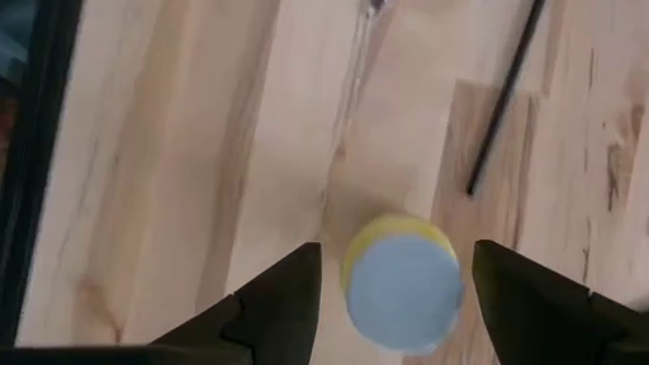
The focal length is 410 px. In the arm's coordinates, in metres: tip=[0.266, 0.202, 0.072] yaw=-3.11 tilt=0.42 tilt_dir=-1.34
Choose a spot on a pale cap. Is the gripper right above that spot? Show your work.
Pale cap: at (403, 281)
Spot straight below the gripper: (405, 254)
Error right in the picture ≈ -0.001 m
Error up in the picture ≈ -0.004 m
Picture right, in the arm's axes = (cos(yaw), sin(yaw)) = (cos(-3.11), sin(-3.11)) = (-1.000, -0.032)
Picture up, in the arm's axes = (-sin(yaw), cos(yaw)) = (0.032, -1.000)
Move = error right · picture right + error up · picture up = -0.001 · (-1.000, -0.032) + (-0.004) · (0.032, -1.000) = (0.001, 0.004) m
New position = tip + move = (0.266, 0.202) + (0.001, 0.004) = (0.267, 0.206) m
Length of the move = √(0.001² + 0.004²) = 0.004 m
Lined up (within 0.02 m)? 0.004 < 0.02, so yes
